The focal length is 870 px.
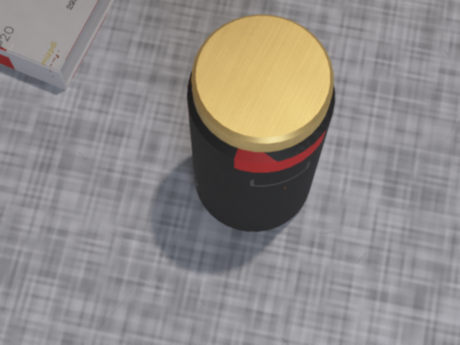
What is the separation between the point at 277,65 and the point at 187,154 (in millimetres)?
153

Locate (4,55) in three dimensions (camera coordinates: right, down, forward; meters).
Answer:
(-0.140, -0.073, 0.543)

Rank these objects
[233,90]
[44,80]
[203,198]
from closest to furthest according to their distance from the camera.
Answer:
1. [233,90]
2. [203,198]
3. [44,80]

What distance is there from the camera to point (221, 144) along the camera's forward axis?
0.407 meters

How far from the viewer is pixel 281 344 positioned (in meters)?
0.502

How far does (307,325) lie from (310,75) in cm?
17.1

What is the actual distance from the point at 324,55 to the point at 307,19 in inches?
6.95

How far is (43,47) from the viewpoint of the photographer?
53.5 centimetres

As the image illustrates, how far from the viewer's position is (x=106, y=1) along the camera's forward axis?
568mm

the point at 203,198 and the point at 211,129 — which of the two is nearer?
the point at 211,129

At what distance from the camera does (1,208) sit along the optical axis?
0.528 m

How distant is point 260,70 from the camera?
400 mm

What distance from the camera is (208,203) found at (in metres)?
0.506

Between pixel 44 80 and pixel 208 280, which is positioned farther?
pixel 44 80

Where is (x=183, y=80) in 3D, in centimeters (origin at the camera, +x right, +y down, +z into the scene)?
(-3.0, -5.9, 55.7)

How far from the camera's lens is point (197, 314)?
50.8cm

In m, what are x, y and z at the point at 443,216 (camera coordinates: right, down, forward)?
(0.129, 0.027, 0.529)

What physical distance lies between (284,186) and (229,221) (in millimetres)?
70

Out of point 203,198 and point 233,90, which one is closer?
point 233,90

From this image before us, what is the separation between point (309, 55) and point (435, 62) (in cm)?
18.8

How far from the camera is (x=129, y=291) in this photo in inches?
20.15

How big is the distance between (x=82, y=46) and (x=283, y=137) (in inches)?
8.47

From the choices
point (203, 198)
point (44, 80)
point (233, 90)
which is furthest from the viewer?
point (44, 80)
